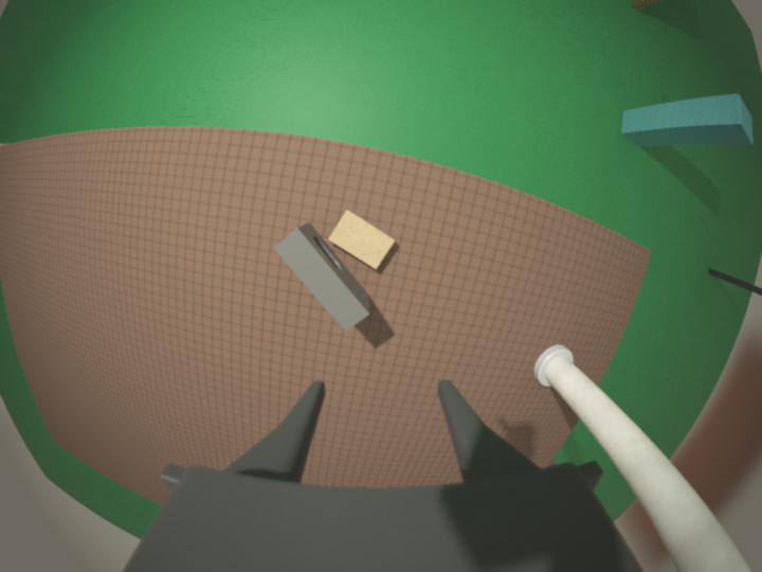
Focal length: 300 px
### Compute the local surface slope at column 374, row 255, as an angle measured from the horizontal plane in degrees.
0

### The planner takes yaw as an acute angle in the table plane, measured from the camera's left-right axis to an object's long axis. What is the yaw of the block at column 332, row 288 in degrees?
53

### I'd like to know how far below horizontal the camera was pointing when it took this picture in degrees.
73

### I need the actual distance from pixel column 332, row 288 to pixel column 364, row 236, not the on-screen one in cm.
9.6

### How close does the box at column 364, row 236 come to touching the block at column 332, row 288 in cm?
0.8

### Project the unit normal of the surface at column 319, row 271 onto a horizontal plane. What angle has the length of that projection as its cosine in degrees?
90

